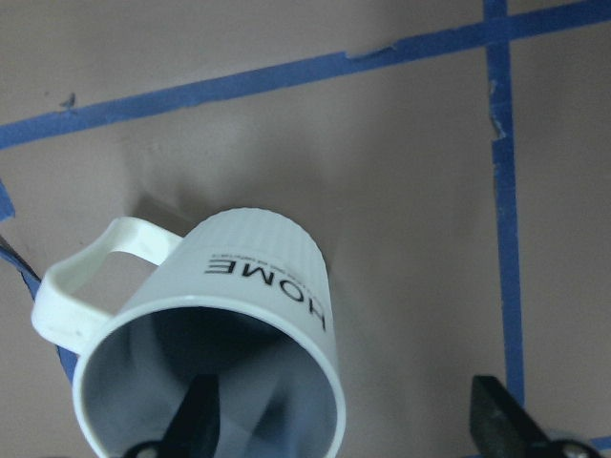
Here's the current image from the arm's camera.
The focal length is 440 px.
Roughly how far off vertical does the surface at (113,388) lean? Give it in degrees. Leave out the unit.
4
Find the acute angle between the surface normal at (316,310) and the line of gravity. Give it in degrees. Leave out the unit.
89
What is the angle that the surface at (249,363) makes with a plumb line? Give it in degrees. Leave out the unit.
8
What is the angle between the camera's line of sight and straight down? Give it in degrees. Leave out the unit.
20
